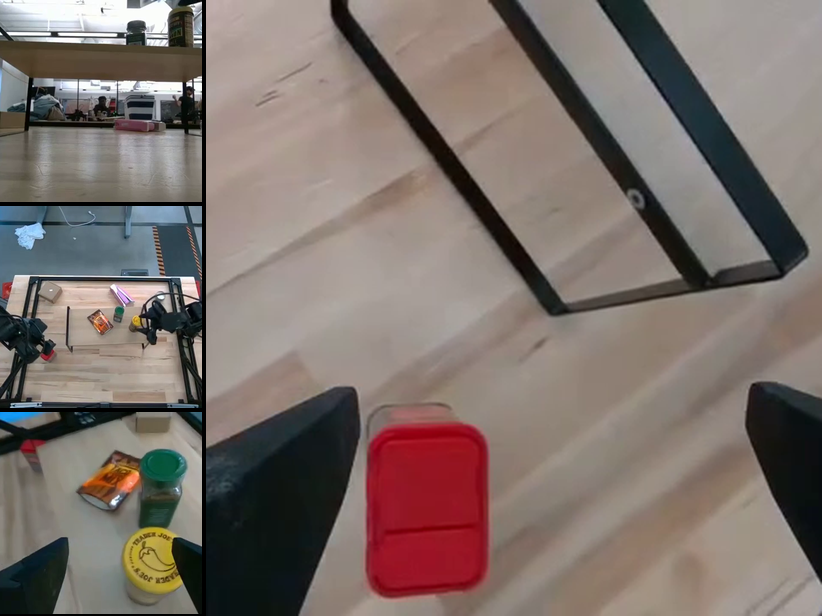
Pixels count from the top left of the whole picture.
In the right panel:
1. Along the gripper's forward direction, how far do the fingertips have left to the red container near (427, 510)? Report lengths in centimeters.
7.9
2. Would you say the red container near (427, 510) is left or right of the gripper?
left
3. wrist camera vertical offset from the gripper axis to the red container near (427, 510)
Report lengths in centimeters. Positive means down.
9.0
